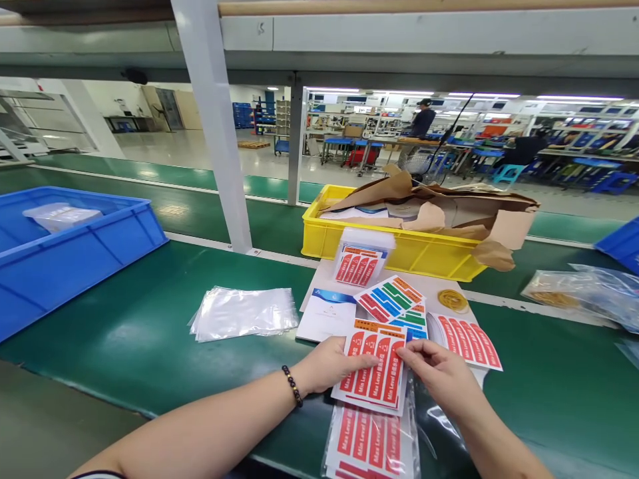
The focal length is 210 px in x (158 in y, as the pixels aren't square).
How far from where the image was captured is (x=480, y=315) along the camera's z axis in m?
0.484

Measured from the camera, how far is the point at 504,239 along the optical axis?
0.398 meters

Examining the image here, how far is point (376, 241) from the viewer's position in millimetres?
470

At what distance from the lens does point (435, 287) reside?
1.741 ft

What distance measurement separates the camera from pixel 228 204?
453 mm

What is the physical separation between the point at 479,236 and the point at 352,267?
0.963ft

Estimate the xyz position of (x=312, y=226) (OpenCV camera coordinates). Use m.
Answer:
(-0.020, -0.043, 0.530)

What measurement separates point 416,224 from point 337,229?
0.597 ft

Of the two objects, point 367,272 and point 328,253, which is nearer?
point 367,272

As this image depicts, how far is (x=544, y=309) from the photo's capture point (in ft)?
1.703

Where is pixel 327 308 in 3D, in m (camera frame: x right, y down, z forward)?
(0.015, 0.185, 0.427)

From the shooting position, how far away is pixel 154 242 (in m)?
0.566

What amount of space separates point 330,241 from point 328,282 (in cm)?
14.1

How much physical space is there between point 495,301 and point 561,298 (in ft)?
0.569

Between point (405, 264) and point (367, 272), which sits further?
point (405, 264)

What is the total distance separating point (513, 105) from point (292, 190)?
4.661m

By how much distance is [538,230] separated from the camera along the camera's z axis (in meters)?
1.082

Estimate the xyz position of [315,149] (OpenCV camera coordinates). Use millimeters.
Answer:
(-108, -2916, 5100)

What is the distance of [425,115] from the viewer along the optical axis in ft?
10.179

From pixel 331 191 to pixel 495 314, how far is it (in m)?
0.644
